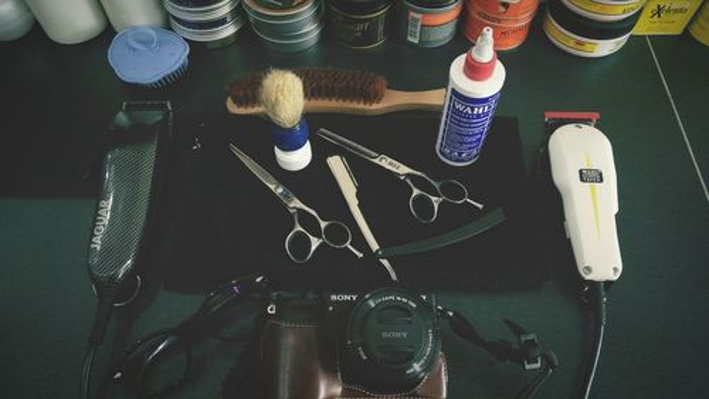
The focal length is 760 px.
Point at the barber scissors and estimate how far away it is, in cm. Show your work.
Pixel: (419, 189)
Edge pixels: (319, 129), (481, 208)
Apparent size = √((481 − 319)² + (208 − 129)²) = 180 px
Physical size ≈ 18.7 cm
Depth = focal length × physical size / apparent size = 760 × 18.7 / 180 = 79.0 cm
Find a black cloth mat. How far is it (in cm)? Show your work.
Pixel: (260, 223)
Edge pixels: (160, 200), (532, 215)
Apparent size = √((532 − 160)² + (215 − 200)²) = 372 px
Physical size ≈ 38.6 cm
Depth = focal length × physical size / apparent size = 760 × 38.6 / 372 = 78.9 cm
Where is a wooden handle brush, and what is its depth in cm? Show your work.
Pixel: (338, 94)
Edge pixels: (230, 91), (443, 97)
Apparent size = √((443 − 230)² + (97 − 91)²) = 213 px
Physical size ≈ 23.7 cm
Depth = focal length × physical size / apparent size = 760 × 23.7 / 213 = 84.6 cm
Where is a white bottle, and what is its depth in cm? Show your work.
Pixel: (470, 102)
Edge pixels: (454, 165), (489, 27)
Apparent size = √((489 − 454)² + (165 − 27)²) = 142 px
Physical size ≈ 13.7 cm
Depth = focal length × physical size / apparent size = 760 × 13.7 / 142 = 73.3 cm
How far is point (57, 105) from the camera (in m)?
0.874
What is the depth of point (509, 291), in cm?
75.3
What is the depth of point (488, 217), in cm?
76.4
